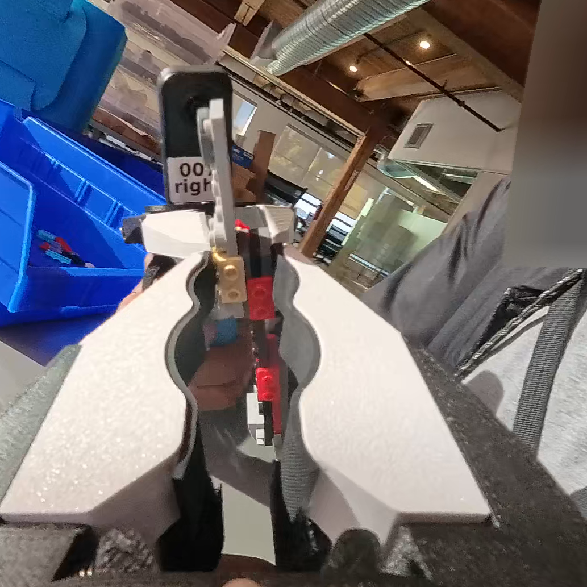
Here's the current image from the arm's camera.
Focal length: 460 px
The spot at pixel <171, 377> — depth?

8.4 centimeters

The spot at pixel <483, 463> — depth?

7.4 centimeters

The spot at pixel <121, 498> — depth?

6.3 centimeters

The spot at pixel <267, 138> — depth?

200.3 centimeters

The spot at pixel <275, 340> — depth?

14.6 centimeters

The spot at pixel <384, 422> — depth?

7.9 centimeters

